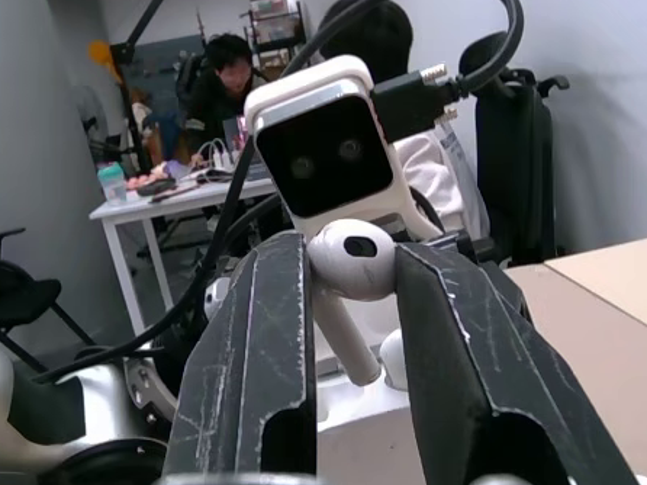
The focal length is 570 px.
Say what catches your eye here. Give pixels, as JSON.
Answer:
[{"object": "person", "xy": [224, 73]}]

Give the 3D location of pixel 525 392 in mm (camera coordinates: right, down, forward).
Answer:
(22, 16, 63)

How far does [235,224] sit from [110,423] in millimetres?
120

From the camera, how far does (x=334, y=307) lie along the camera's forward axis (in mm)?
126

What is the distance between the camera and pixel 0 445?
0.259 m

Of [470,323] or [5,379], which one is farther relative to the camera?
[5,379]

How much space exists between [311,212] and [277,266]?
4.85 inches

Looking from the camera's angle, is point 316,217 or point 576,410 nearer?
point 576,410

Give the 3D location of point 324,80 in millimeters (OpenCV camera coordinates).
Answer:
(0, -53, 188)

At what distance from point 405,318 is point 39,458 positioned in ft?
0.815

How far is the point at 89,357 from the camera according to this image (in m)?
0.315

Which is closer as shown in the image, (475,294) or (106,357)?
(475,294)

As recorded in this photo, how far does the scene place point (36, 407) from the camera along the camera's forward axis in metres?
0.274

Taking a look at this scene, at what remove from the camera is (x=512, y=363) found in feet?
0.215

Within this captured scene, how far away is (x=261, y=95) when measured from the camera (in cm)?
19.8

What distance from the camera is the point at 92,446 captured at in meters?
0.281

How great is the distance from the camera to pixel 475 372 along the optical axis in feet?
0.211
